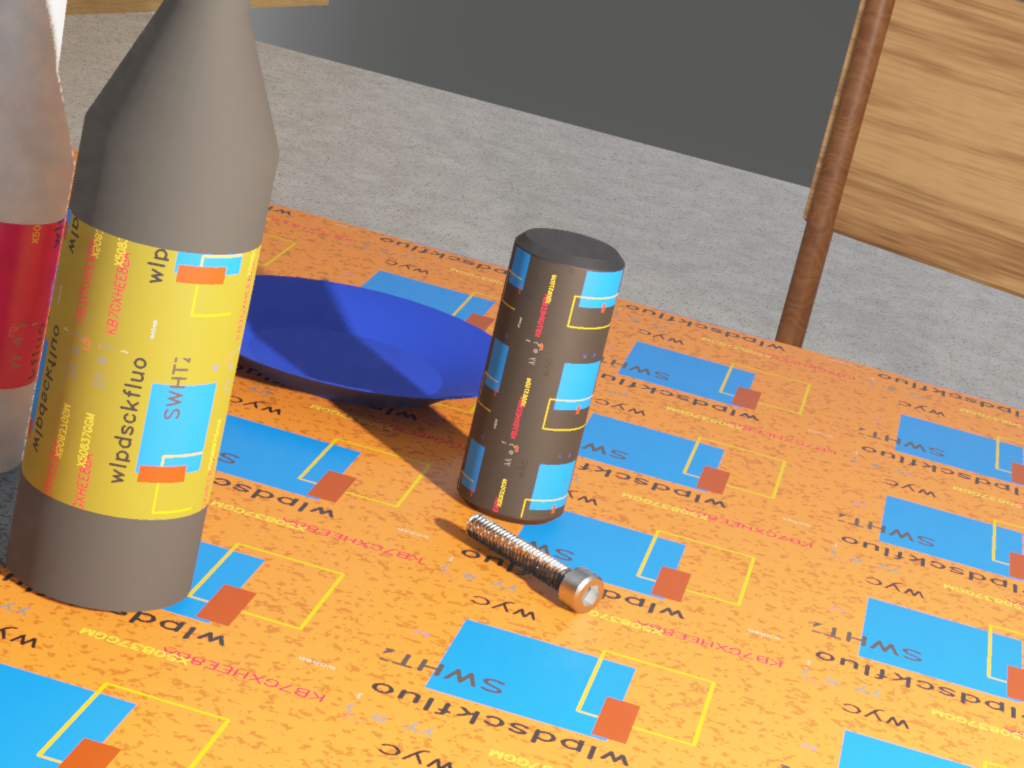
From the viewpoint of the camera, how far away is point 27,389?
3.627ft

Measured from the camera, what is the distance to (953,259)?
2421 millimetres

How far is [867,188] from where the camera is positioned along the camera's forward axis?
2.454m

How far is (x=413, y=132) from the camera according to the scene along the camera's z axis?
5261mm

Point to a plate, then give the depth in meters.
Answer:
(360, 344), 1.401 meters

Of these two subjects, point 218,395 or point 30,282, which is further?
point 30,282

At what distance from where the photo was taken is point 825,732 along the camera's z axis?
105.0 cm

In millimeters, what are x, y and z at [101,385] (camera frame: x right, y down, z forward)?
(-157, 1, 970)

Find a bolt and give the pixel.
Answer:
(540, 565)

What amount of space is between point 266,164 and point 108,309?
82 millimetres

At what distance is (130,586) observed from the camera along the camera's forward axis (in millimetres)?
998

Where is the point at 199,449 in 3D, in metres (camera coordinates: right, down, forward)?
(-0.123, 0.026, 0.994)

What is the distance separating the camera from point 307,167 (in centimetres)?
476.0

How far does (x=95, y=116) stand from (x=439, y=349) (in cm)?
47.1

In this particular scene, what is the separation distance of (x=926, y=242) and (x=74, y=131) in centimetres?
251.1

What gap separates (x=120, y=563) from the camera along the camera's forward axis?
993 mm

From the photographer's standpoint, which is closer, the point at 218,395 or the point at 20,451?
the point at 218,395

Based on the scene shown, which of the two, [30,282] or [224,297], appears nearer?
[224,297]

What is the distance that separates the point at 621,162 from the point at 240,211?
451.8cm
